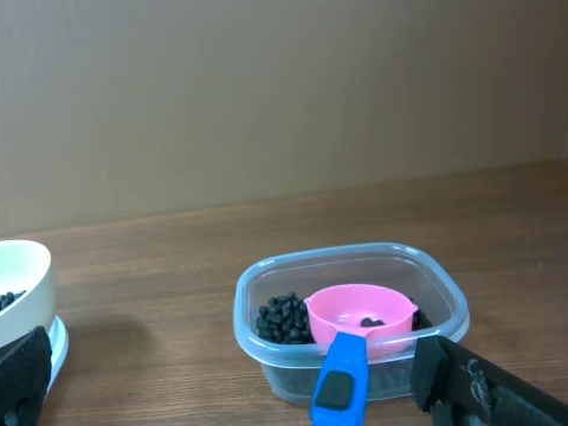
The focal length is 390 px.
Question: For alignment with the white bowl @ x=2, y=266, is a left correction of the hand required? (Y/N)
Answer: Y.

Question: Estimate how far the pink scoop @ x=344, y=303 sits to the left or right of the gripper tips.
Answer: Right 0.085 metres.

Question: How far to go forward till I'm level with the white bowl @ x=2, y=266?
Answer: Approx. 0.256 metres.

Question: What is the depth gap between the gripper fingertips and the pink scoop @ x=344, y=303, along the approach direction only?
Answer: Approx. 0.179 metres.

